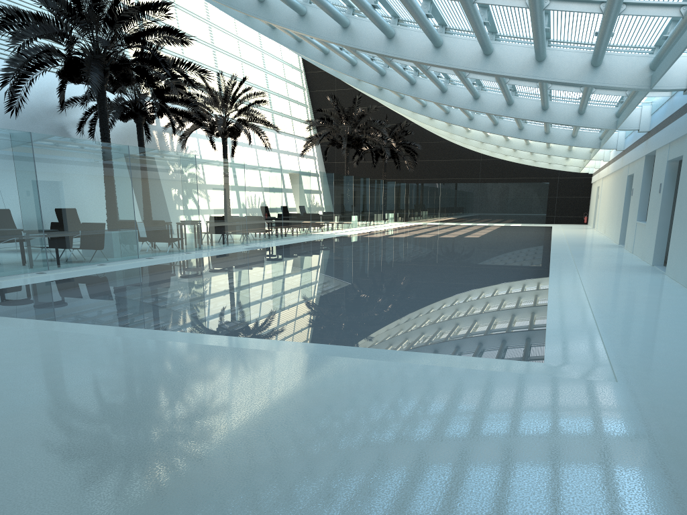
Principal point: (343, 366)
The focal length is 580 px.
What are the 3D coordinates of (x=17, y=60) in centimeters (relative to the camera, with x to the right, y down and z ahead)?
(-732, -686, 1312)

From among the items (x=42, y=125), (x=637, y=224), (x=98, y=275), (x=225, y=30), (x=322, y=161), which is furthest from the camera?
(x=322, y=161)

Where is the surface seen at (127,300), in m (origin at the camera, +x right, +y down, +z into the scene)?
(-3.22, -0.99, 8.70)

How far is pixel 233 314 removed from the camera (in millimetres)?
7595

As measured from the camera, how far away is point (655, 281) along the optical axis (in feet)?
35.0

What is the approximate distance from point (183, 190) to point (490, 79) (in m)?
8.38

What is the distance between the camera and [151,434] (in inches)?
140

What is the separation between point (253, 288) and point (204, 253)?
6961 millimetres

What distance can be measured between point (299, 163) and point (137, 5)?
26268mm

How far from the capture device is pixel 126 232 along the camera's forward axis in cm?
1402

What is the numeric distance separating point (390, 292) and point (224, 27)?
29.4m

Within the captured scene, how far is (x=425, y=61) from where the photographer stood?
11.2m

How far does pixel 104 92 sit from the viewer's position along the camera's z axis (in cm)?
1436

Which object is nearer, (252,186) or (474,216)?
(252,186)

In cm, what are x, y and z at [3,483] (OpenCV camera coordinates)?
(-171, 59, 294)

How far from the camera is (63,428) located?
12.0ft

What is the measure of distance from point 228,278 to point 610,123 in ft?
37.7

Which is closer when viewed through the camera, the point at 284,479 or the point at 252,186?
the point at 284,479

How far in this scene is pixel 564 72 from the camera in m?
10.5

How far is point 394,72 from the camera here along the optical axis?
1716 centimetres

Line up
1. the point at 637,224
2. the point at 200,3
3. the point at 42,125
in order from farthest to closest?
1. the point at 200,3
2. the point at 42,125
3. the point at 637,224

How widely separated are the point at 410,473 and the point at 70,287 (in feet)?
28.7

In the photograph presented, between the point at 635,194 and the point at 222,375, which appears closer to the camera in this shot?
the point at 222,375
